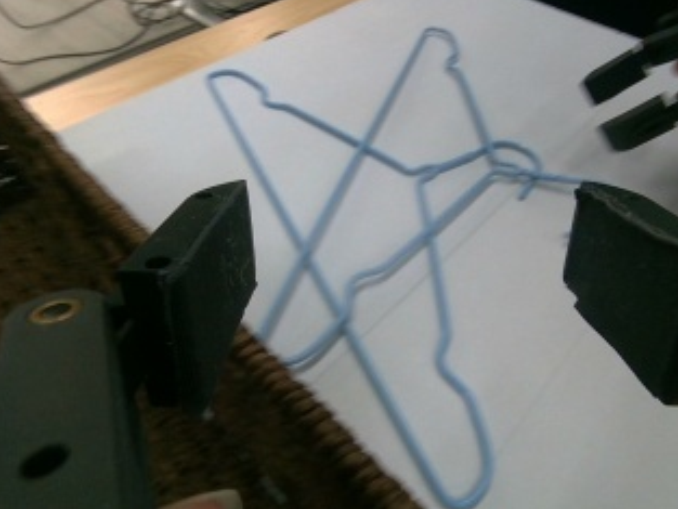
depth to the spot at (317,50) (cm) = 46
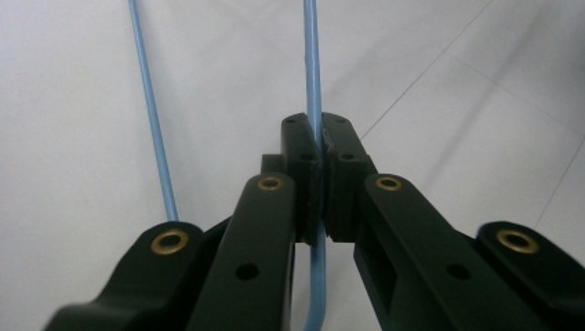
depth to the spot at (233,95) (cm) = 17
